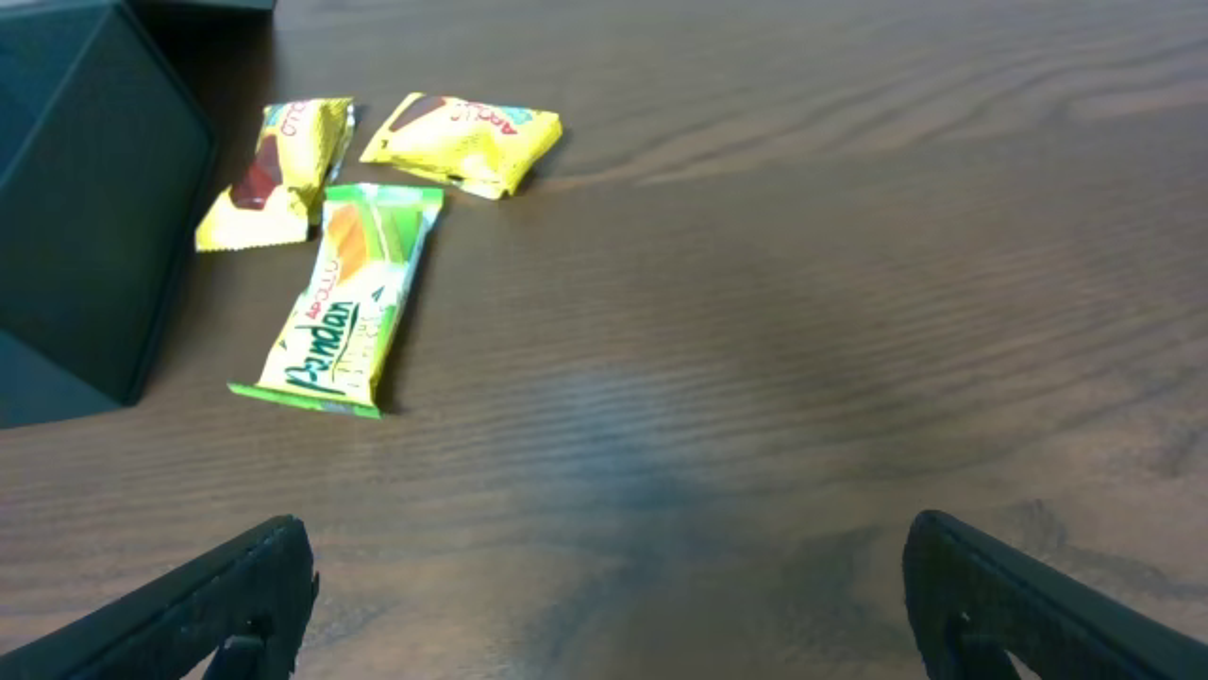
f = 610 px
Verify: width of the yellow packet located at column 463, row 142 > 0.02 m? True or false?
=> True
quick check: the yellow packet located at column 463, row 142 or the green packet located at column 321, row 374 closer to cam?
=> the green packet
